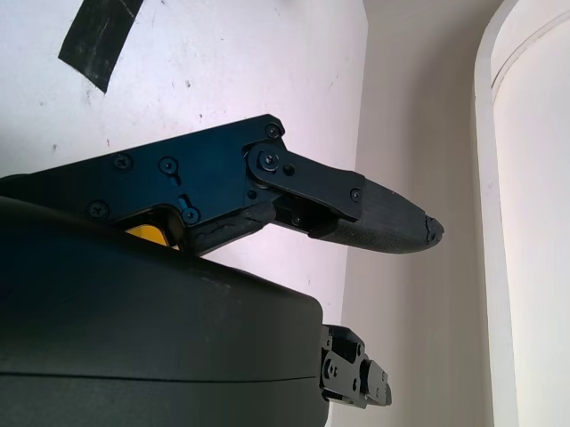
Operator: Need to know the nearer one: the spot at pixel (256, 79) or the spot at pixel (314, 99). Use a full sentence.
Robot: Weighing the spot at pixel (256, 79) against the spot at pixel (314, 99) for camera distance, the nearer is the spot at pixel (256, 79).
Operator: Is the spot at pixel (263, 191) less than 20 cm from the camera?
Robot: Yes.
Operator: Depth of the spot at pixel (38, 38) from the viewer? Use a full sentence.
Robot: The depth of the spot at pixel (38, 38) is 16.7 cm.
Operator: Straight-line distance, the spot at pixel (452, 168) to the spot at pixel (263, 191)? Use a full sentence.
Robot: As the crow flies, the spot at pixel (452, 168) to the spot at pixel (263, 191) is 86.3 cm.
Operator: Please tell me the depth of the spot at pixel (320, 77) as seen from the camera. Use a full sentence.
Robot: The spot at pixel (320, 77) is at a depth of 55.9 cm.
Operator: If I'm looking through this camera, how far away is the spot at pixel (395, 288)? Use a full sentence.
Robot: From the viewpoint of this photo, the spot at pixel (395, 288) is 75.1 cm away.
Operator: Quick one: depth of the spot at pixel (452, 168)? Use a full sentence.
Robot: Relative to the camera, the spot at pixel (452, 168) sits at a depth of 84.8 cm.
